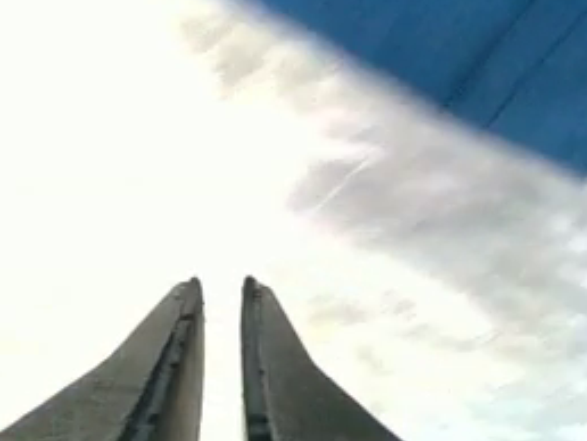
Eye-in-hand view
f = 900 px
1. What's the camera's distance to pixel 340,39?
~5.1 in
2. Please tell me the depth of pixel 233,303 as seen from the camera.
~7.8 in
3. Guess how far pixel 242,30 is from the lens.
~5.1 in
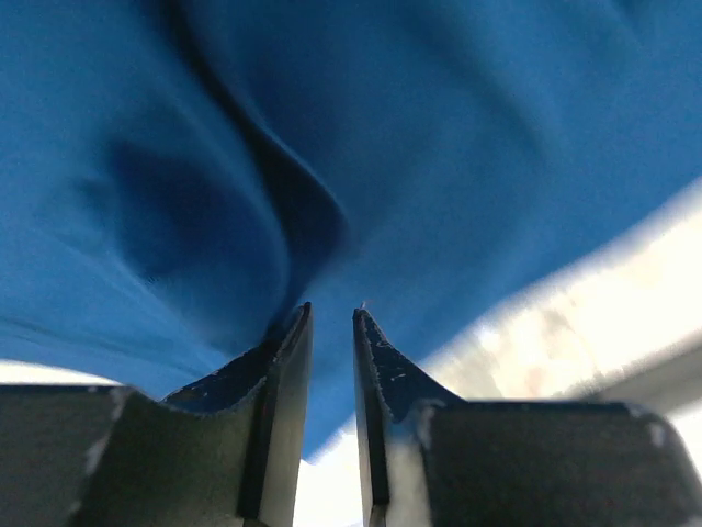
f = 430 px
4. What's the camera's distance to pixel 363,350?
~4.4 in
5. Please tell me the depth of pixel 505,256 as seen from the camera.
~7.0 in
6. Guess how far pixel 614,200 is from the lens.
~6.8 in
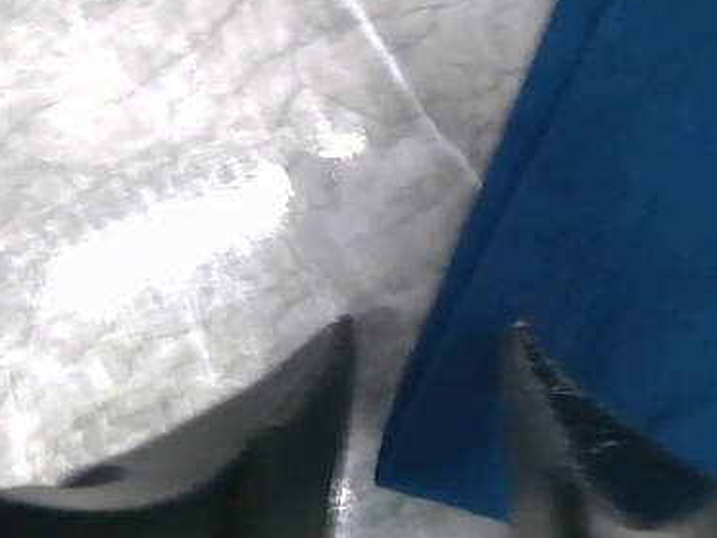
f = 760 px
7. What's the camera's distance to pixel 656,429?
~6.0 in
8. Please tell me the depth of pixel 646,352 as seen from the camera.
~5.9 in
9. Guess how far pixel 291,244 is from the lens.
~5.9 in
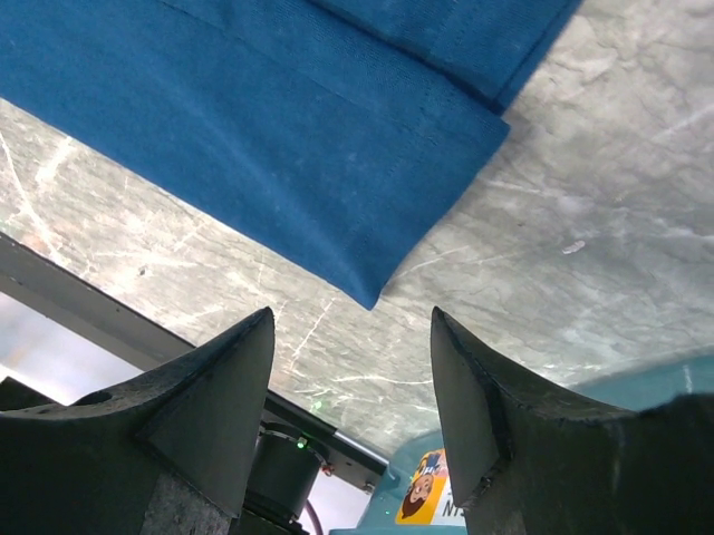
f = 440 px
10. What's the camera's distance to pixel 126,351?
~16.4 in
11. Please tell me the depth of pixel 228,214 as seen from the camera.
~8.2 in
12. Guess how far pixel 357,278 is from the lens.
~8.1 in
